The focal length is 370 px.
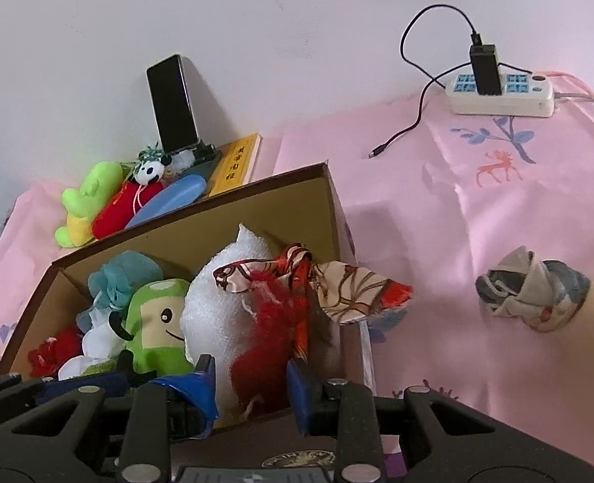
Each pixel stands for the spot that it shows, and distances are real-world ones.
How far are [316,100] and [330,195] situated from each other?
0.40m

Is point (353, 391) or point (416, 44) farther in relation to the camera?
point (416, 44)

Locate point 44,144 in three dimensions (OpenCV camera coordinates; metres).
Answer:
(-0.556, -0.232, 0.683)

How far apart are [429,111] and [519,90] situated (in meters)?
0.15

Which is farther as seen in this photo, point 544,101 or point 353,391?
point 544,101

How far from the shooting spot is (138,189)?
1.997 feet

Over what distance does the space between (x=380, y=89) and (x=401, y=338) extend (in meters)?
0.46

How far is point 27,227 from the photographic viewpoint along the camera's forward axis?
0.67 meters

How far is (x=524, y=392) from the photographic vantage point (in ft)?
0.69

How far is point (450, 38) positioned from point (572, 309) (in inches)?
19.12

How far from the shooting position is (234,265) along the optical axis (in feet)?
0.82

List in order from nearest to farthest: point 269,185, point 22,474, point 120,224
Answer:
point 22,474, point 269,185, point 120,224

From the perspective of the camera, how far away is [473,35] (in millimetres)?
422

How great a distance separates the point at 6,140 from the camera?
2.204 ft

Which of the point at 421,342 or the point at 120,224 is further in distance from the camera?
the point at 120,224

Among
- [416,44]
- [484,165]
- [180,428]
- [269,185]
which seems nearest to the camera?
[180,428]

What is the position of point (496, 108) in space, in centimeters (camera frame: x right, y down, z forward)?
(29.3, -19.6, 46.4)

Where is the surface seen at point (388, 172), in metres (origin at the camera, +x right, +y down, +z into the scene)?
(0.116, -0.087, 0.456)

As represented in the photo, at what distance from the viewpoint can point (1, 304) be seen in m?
0.57

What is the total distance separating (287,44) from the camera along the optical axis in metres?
0.55

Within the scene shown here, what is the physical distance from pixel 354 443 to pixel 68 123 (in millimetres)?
812

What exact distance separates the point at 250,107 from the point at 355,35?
22.4 centimetres

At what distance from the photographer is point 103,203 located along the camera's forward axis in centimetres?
64.3
